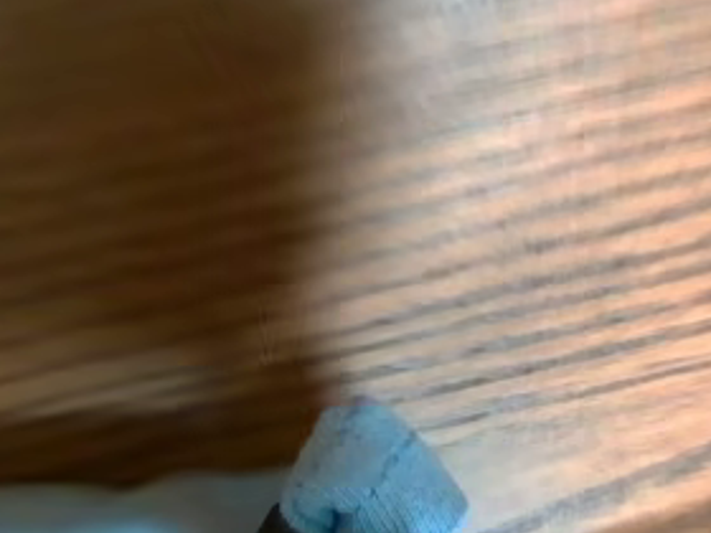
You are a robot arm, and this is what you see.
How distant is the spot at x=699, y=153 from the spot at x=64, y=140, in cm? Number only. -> 8.1
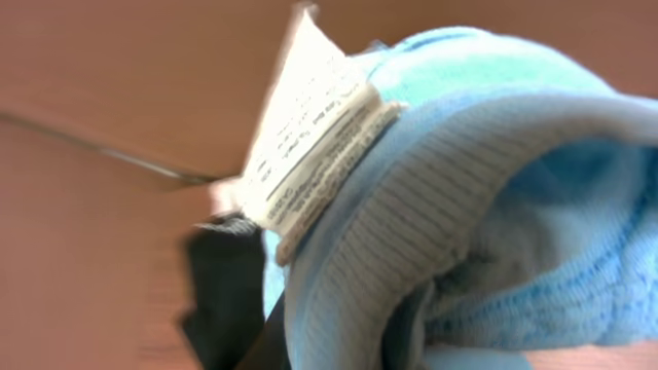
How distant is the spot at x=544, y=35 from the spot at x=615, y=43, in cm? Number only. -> 6.1
